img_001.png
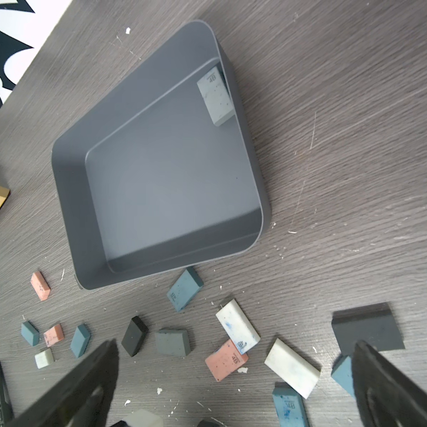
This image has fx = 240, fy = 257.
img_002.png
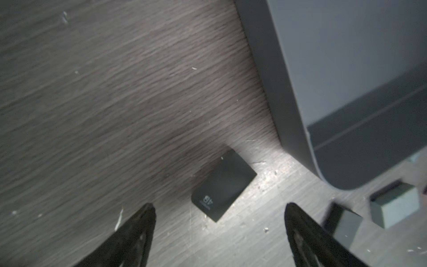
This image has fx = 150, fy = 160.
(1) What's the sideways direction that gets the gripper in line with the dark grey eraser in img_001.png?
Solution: right
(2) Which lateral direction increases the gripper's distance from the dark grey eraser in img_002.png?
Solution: left
